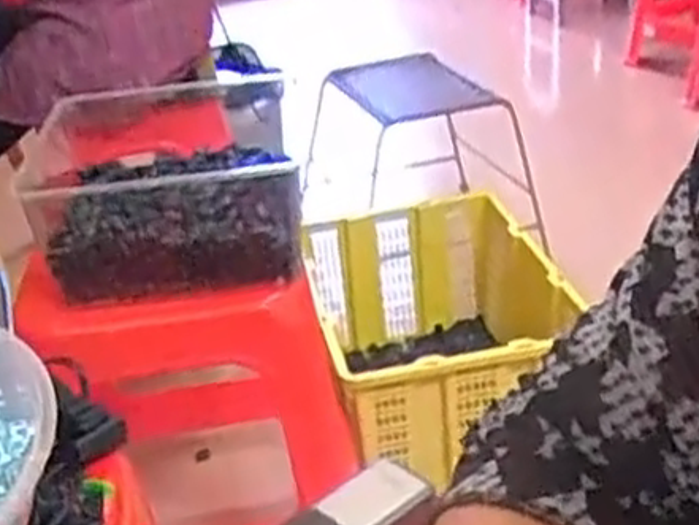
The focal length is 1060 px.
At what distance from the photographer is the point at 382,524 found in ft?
2.306

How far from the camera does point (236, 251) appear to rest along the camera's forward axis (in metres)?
1.081

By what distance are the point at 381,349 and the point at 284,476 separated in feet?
0.966

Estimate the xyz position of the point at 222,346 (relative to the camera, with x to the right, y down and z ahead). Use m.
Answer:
(-0.133, 0.088, 1.115)

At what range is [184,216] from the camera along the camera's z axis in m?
1.094

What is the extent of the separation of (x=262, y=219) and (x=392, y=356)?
2.549 ft

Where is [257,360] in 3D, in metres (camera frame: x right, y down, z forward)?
(-0.100, 0.106, 1.150)

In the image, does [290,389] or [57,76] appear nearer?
[290,389]

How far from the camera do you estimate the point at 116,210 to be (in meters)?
1.150

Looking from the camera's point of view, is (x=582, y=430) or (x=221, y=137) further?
(x=221, y=137)

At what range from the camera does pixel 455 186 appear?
2567 millimetres

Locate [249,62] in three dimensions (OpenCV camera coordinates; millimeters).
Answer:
(-219, -438, 2320)

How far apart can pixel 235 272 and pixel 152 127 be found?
2.195 feet

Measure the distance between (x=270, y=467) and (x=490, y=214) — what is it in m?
0.520

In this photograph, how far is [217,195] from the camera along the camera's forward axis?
1.128m

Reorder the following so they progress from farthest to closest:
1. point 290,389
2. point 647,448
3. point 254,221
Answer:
point 290,389 → point 254,221 → point 647,448

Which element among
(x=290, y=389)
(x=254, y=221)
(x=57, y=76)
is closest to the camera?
(x=254, y=221)

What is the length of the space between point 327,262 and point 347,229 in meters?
0.071

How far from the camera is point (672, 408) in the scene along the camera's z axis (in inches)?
11.26

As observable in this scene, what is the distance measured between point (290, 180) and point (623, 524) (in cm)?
80.0

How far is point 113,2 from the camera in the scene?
165.0cm

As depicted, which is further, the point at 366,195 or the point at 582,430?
the point at 366,195

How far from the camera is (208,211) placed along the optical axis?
1.138 meters
